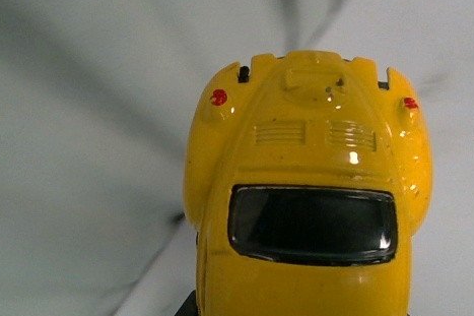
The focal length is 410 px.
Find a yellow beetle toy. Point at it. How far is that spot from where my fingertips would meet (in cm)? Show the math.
Where the fingertips would meet: pixel (278, 292), depth ≈ 10.2 cm
Yellow beetle toy: pixel (309, 253), depth ≈ 6.5 cm
Forward = object depth - fingertip depth = 6.5 - 10.2 = -3.7 cm
Right of the fingertips ≈ 0.2 cm
Down from the fingertips ≈ -1.4 cm
Distance = √(forward² + right² + down²) = √((-3.7)² + 0.2² + (-1.4)²) = 4.0 cm
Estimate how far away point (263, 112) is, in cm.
7.2
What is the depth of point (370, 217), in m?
0.065
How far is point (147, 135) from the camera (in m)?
0.266
